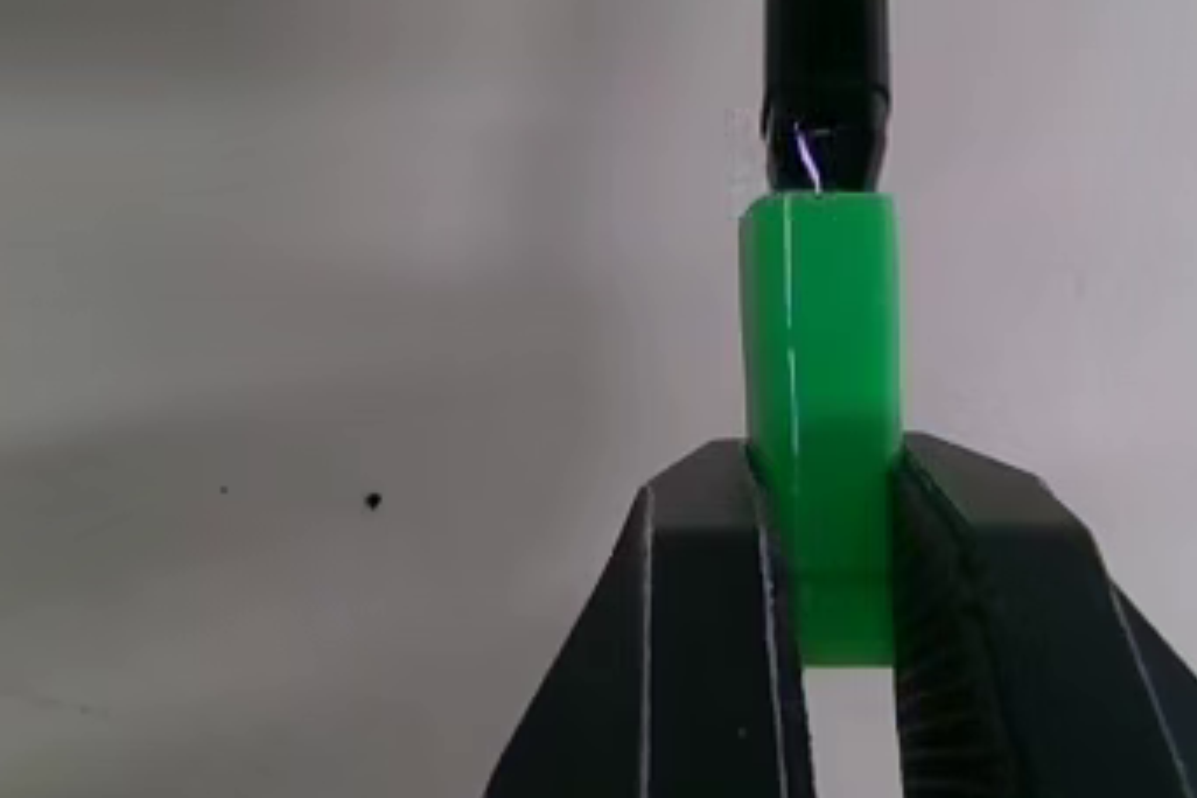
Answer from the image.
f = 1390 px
How broad is the green cap, in centimeters? Answer in a sentence.
The green cap measures 1.1 cm across.
How big is the green cap along its longest side, in centimeters? Answer in a sentence.
A ruler laid along the green cap would read about 3.4 cm.
Quick one: depth of the green cap, in centimeters? Answer in a sentence.
The picture puts the green cap at a depth of 9.8 cm.
